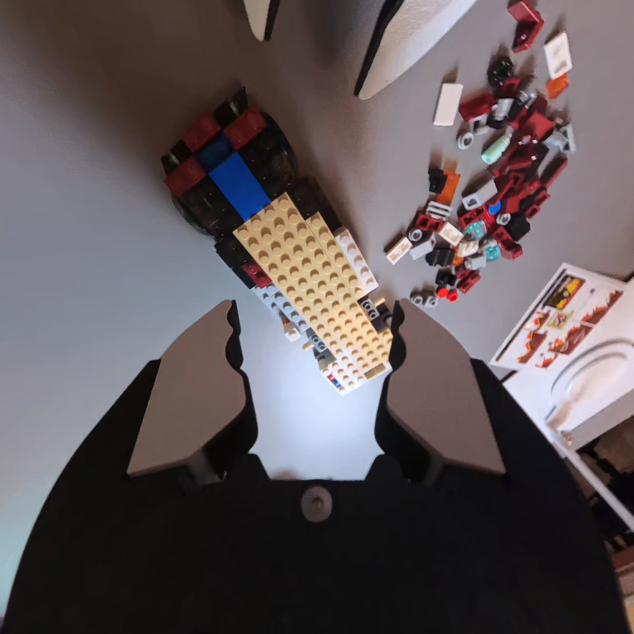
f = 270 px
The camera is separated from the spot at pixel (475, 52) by 12.6 centimetres.
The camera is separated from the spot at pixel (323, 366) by 18.5 centimetres.
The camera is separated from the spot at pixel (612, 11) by 12.8 centimetres.
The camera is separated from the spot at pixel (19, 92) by 10.6 centimetres.
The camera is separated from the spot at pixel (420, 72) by 12.6 centimetres.
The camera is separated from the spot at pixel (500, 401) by 7.4 centimetres.
